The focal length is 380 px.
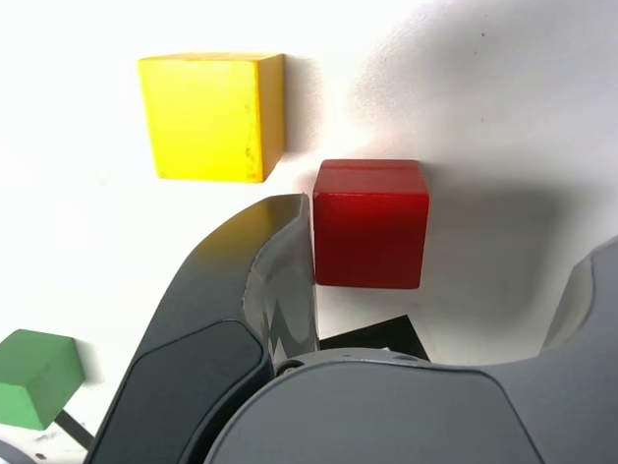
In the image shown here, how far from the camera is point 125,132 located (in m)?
0.175

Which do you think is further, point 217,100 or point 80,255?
point 80,255

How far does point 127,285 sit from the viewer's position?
0.718 ft

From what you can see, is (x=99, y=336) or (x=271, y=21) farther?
(x=99, y=336)

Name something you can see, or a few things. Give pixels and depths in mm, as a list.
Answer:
- red cube (369, 237): 139 mm
- green cube (33, 375): 219 mm
- yellow cube (210, 116): 126 mm

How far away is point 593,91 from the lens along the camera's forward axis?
145 mm

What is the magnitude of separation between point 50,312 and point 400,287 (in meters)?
0.220

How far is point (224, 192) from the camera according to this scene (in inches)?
7.20

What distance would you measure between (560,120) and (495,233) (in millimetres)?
53

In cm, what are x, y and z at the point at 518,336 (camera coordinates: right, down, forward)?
(11.0, 5.5, 20.1)

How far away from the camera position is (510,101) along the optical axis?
15.0 cm

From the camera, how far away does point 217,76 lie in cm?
12.0

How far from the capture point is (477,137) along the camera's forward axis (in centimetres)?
15.7

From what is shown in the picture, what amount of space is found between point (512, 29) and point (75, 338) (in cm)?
28.9

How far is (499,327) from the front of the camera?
20.0 cm

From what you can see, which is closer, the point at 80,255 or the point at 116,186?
the point at 116,186

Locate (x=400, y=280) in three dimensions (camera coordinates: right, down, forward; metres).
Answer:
(0.035, 0.018, 0.146)

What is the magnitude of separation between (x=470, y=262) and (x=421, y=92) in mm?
84
